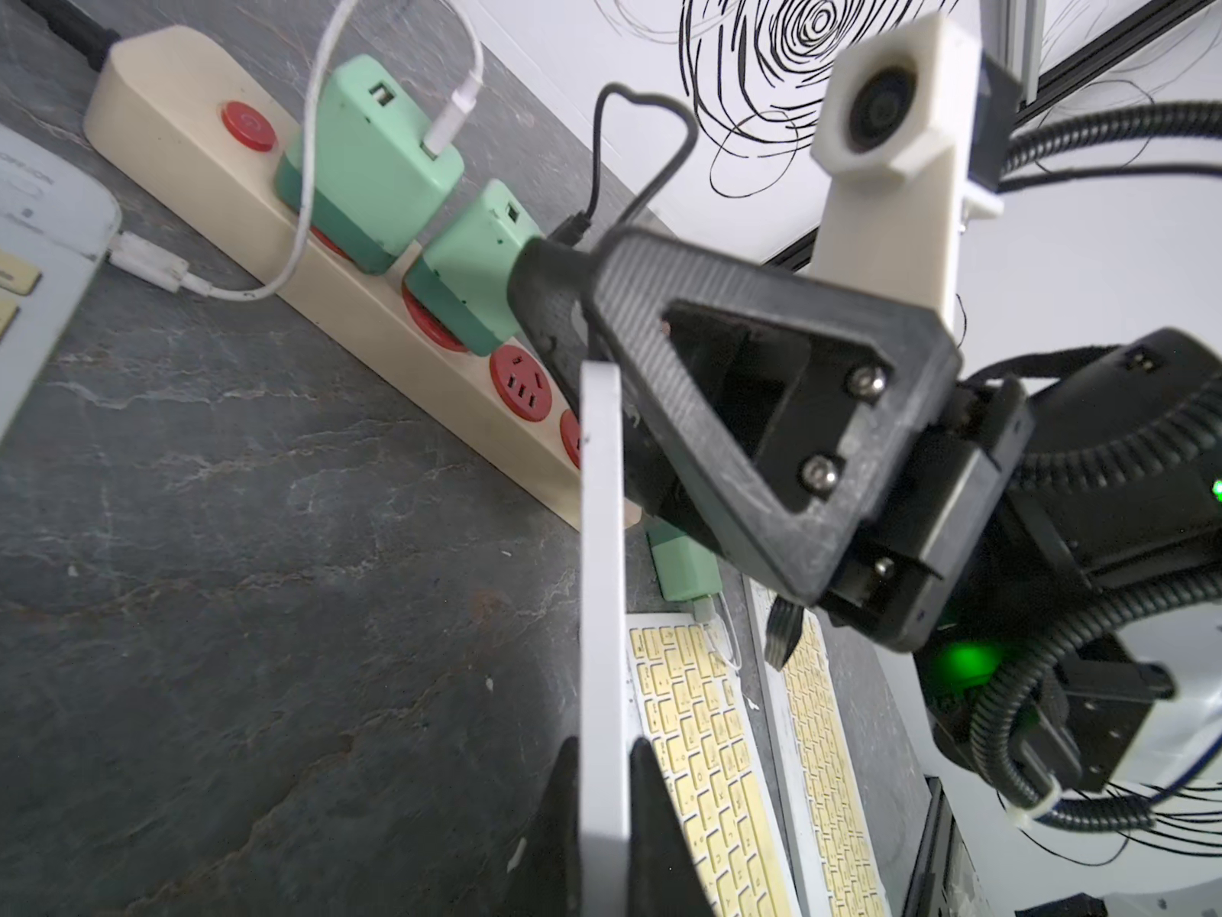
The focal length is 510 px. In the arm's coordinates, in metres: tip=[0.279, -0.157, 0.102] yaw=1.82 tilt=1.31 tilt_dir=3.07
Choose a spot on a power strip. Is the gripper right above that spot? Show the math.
Power strip: pixel (190, 160)
Going straight down, the gripper lands at: (347, 807)
Error right in the picture ≈ -0.113 m
Error up in the picture ≈ 0.146 m
Picture right, in the arm's axes = (cos(yaw), sin(yaw)) = (cos(1.82), sin(1.82)) = (-0.247, 0.969)
Picture up, in the arm's axes = (-sin(yaw), cos(yaw)) = (-0.969, -0.247)
Move = error right · picture right + error up · picture up = -0.113 · (-0.247, 0.969) + 0.146 · (-0.969, -0.247) = (-0.114, -0.146) m
New position = tip + move = (0.279, -0.157) + (-0.114, -0.146) = (0.165, -0.303) m
Length of the move = √((-0.114)² + (-0.146)²) = 0.185 m
Lined up (within 0.02 m)? 0.185 ≥ 0.02, so no
